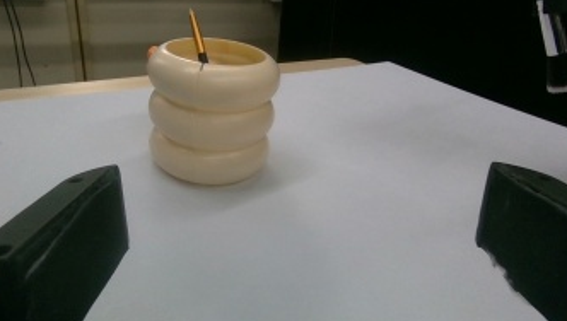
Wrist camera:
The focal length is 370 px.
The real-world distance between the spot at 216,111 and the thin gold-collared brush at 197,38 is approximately 8.2 cm.
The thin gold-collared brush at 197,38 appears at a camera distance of 30.4 cm.
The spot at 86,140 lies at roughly 32.8 cm from the camera.
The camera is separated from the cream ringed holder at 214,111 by 26.3 cm.
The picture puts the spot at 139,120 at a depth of 37.7 cm.
